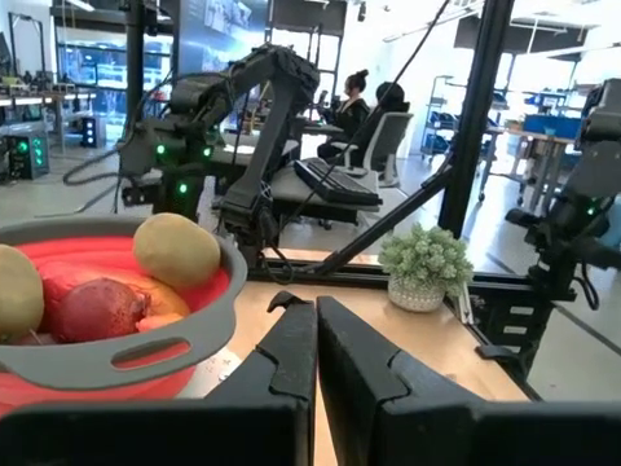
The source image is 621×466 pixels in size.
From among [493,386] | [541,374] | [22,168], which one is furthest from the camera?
[22,168]

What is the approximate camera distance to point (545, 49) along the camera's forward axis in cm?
524.7

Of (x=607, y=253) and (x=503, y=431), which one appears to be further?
(x=607, y=253)

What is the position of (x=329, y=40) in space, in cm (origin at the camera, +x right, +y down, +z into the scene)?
(22.0, -237.8, 522.9)

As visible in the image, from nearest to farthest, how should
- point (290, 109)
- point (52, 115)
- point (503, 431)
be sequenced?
point (503, 431)
point (290, 109)
point (52, 115)

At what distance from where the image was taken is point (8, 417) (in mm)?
33

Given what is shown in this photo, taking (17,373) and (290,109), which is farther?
(290,109)

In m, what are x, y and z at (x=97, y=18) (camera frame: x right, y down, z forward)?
(-2.618, -2.637, 4.924)

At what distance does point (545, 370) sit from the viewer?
85.00 inches

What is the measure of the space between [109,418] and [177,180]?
0.572 metres

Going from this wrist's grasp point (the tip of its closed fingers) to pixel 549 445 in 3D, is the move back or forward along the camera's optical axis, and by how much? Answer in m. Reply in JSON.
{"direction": "back", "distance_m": 0.072}

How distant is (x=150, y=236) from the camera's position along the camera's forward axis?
0.933 ft

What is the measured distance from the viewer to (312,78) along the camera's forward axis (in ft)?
2.402

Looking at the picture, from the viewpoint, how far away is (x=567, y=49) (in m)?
5.108

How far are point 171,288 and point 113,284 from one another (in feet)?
0.157

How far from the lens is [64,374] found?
15.1cm

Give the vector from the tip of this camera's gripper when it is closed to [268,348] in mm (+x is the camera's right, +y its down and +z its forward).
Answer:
(-8, 0, -36)

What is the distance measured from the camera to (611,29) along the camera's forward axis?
4861 millimetres

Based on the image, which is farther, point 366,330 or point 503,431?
point 366,330

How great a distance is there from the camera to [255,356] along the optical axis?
0.071 m

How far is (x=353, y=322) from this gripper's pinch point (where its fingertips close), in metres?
0.023

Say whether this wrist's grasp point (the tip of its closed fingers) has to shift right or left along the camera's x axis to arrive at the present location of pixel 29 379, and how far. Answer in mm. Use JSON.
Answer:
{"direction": "left", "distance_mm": 106}

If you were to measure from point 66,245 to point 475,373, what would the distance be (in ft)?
1.708

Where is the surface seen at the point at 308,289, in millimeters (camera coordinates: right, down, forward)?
(-5, 101, 757)

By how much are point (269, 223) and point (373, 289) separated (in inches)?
9.01

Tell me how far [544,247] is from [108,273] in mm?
820

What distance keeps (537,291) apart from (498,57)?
1.444 ft
